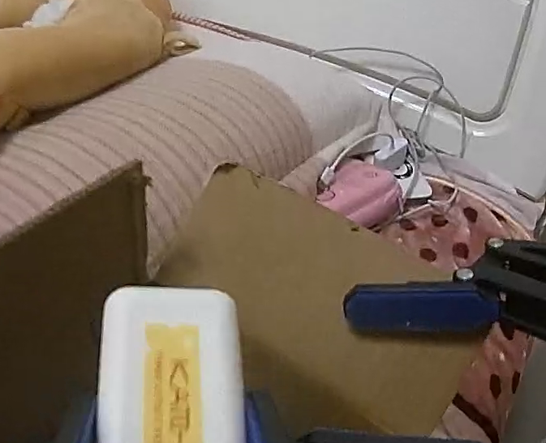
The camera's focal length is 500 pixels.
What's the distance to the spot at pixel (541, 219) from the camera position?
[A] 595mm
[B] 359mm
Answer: [A] 595mm
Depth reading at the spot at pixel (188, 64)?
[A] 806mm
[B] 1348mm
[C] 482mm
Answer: [C] 482mm
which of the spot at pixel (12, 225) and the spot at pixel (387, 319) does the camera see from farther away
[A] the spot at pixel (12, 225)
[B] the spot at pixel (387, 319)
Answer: [A] the spot at pixel (12, 225)
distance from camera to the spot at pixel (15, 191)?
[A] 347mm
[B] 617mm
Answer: [A] 347mm
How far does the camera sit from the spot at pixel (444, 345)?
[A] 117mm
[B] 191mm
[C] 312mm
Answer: [B] 191mm
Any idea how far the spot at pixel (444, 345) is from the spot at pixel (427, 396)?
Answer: 22mm
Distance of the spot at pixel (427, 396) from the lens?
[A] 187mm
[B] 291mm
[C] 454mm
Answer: [A] 187mm
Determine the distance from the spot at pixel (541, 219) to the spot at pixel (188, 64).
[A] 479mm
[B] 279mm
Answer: [A] 479mm
